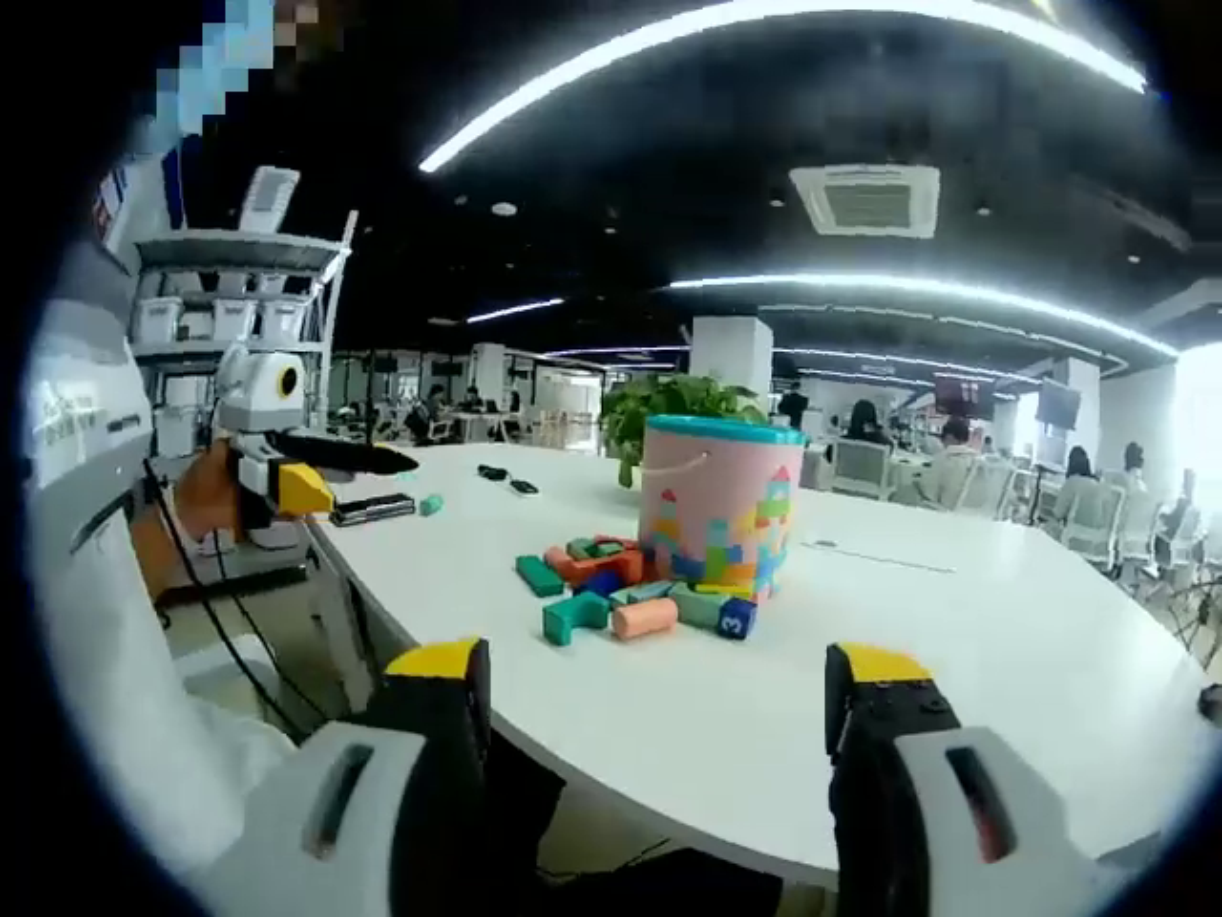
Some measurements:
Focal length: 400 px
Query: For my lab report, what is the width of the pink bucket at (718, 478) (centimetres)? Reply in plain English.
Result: The real-world width of the pink bucket at (718, 478) is close to 18 cm.
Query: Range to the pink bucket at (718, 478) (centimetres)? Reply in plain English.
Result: The pink bucket at (718, 478) has a depth from the camera of 41 cm.
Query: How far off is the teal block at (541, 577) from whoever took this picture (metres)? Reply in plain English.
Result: The camera sees the teal block at (541, 577) at a depth of 0.44 m.
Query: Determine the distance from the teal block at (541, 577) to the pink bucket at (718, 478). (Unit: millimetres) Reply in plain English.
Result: The Euclidean distance from the teal block at (541, 577) to the pink bucket at (718, 478) measures 228 mm.
